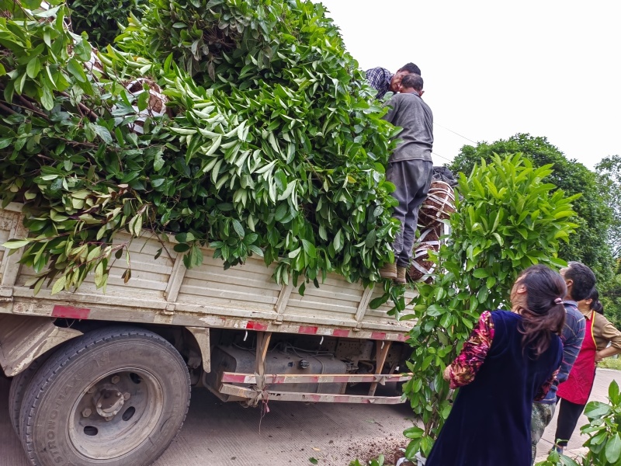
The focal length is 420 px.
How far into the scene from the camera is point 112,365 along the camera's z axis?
9.17 feet

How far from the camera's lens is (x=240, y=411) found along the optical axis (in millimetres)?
4348

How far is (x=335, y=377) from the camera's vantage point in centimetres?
404

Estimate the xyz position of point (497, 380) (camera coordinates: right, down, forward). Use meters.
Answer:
(0.88, 0.69, 1.98)

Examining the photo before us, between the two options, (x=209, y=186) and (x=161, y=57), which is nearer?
(x=209, y=186)

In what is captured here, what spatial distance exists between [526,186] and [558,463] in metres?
1.72

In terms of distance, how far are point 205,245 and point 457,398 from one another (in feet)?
6.03

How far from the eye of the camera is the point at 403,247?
397 centimetres

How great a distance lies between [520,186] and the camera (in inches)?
113

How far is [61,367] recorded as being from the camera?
2.63 meters

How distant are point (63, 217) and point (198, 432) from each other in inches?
92.7

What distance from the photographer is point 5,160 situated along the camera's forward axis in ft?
7.46

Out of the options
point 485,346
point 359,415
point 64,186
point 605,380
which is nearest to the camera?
point 485,346

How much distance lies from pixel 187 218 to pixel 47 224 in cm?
79

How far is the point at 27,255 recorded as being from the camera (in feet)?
7.55

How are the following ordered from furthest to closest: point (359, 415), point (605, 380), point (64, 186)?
point (605, 380)
point (359, 415)
point (64, 186)

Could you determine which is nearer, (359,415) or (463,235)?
(463,235)

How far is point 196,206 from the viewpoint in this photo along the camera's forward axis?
2.85m

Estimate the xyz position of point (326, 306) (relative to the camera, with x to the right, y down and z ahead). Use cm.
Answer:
(14, 65, 376)

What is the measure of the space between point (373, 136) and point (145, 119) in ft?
6.03

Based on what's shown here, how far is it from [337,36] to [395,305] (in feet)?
8.29

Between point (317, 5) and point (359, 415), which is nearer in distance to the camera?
point (317, 5)

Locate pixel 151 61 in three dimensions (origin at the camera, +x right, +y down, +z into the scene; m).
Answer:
(-1.24, -1.33, 3.29)
